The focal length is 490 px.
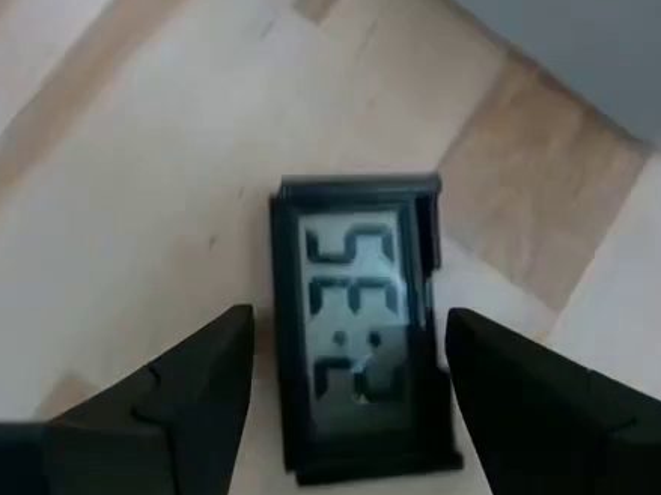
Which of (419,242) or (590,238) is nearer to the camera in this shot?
(419,242)

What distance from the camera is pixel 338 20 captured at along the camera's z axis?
0.125 m

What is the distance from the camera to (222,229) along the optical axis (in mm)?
115

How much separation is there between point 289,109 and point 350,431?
76 millimetres

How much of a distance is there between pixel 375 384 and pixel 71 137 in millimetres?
90

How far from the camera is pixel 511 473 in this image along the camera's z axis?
8.1cm

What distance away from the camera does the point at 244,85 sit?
0.392 feet

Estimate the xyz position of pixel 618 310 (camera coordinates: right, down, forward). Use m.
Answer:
(0.073, 0.016, 0.128)

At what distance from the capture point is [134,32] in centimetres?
11.7

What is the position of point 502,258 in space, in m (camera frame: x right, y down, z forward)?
(0.043, 0.003, 0.125)

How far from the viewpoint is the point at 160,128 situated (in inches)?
4.54

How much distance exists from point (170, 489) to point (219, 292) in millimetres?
58

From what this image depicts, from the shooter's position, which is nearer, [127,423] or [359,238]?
[127,423]

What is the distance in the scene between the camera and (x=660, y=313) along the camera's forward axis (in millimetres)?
130

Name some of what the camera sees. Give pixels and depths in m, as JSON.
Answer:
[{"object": "small black digital clock", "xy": [362, 324], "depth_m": 0.104}]

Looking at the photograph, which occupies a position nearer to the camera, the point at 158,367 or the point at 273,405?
the point at 158,367

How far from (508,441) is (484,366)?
0.013m

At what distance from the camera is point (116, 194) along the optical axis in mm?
112
